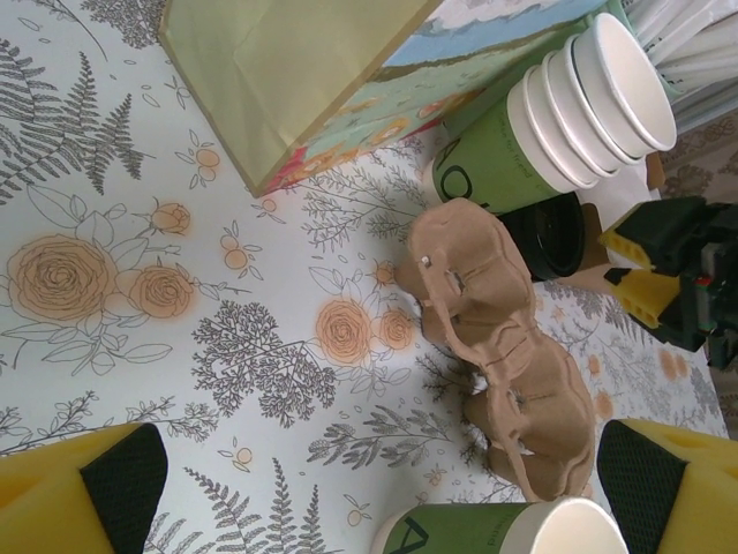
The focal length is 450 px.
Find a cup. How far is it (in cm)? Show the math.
Location: (605, 87)
Edge pixels: (590, 27), (655, 149)
Apparent size = sqrt((655 - 590)^2 + (149 - 27)^2) = 138 px
True size ≈ 7.6 cm
Depth = focal length * true size / apparent size = 450 * 7.6 / 138 = 24.8 cm
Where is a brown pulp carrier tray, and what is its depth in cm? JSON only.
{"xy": [465, 270], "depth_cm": 34.3}
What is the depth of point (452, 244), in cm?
34.0
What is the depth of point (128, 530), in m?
0.083
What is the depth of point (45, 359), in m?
0.185
